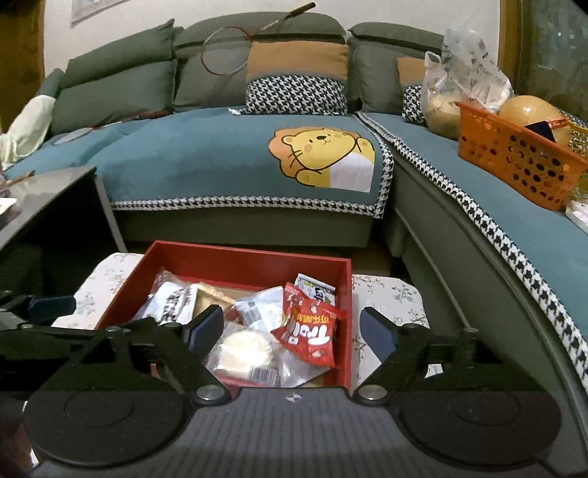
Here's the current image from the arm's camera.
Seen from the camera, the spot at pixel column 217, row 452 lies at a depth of 3.7 centimeters.
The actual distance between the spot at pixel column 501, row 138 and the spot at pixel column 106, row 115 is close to 145.3 centimeters.
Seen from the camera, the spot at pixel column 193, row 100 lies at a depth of 98.4 centimeters.
